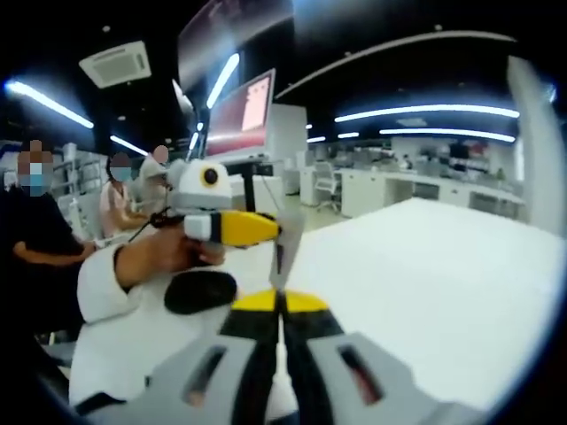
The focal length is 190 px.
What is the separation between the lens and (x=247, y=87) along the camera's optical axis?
471 millimetres

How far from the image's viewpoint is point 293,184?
450.4 centimetres

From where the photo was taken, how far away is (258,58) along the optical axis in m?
2.369

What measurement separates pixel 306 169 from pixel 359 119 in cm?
280.6

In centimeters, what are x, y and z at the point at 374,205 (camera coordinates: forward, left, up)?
(236.2, -128.2, 5.6)

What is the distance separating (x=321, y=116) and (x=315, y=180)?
9.751ft

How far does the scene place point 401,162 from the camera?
4.192 m

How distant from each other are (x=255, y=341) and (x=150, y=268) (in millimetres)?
249

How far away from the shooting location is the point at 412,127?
148.59 inches

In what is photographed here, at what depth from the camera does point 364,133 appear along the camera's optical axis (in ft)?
15.473

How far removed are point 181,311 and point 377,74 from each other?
13.259 ft

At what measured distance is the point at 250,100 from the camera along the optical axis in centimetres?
45.8

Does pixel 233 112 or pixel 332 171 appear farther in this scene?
pixel 332 171

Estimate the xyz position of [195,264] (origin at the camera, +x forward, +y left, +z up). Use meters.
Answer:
(0.248, 0.129, -0.081)

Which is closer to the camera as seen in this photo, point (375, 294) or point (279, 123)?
point (375, 294)

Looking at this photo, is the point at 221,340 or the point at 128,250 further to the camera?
the point at 128,250

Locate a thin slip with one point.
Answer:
[283, 257]

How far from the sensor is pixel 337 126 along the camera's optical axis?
5071 mm
